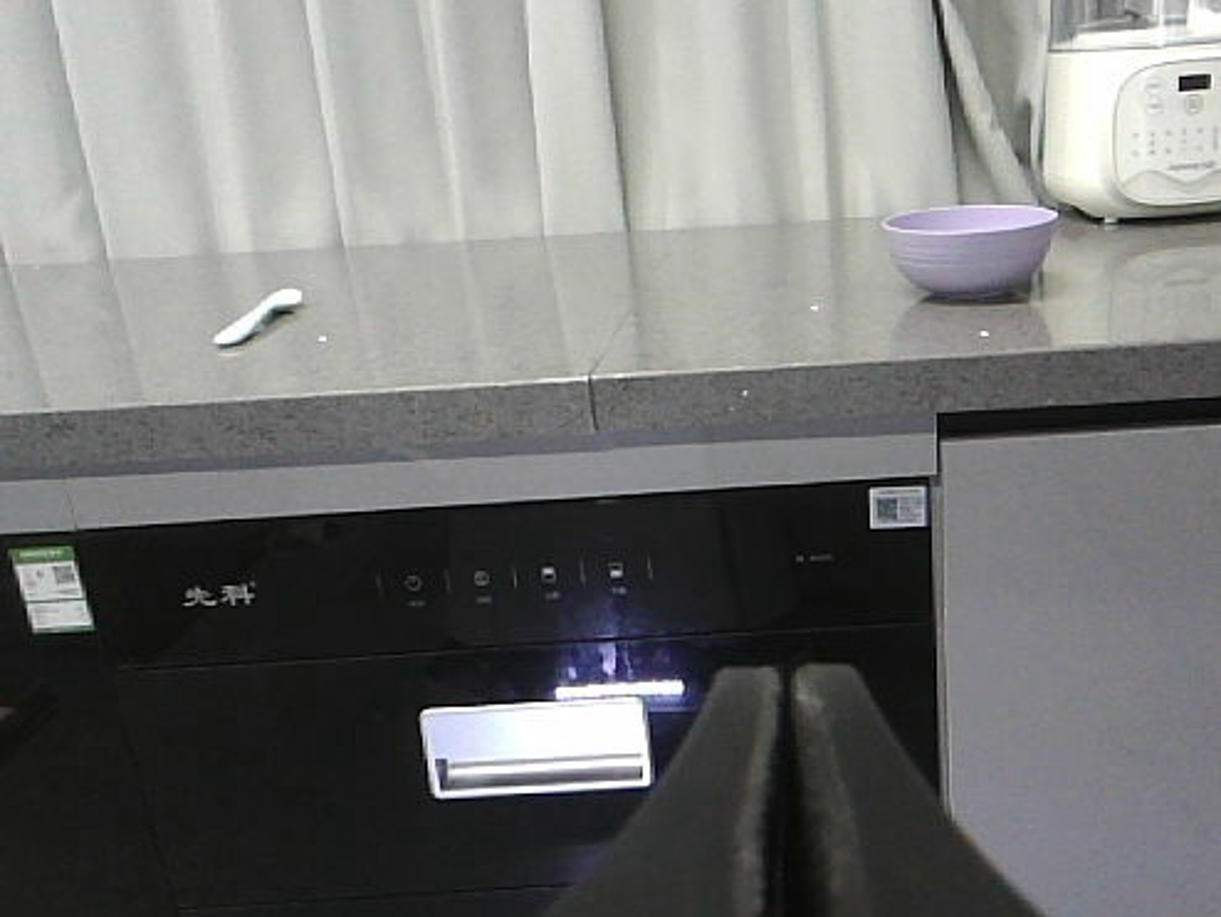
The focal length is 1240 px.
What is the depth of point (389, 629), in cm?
88.5
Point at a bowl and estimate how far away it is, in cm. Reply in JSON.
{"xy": [965, 253], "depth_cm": 90.6}
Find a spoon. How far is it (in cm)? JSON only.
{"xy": [250, 329], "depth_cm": 98.9}
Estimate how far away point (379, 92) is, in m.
1.38
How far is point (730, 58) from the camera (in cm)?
136.7
